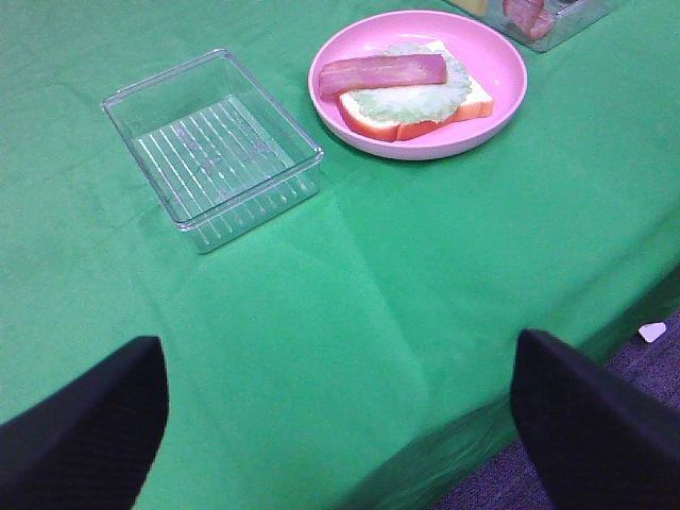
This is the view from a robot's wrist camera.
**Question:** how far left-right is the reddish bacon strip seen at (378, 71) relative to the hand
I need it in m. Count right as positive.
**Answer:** 0.047

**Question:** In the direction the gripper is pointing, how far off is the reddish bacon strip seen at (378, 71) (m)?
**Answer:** 0.438

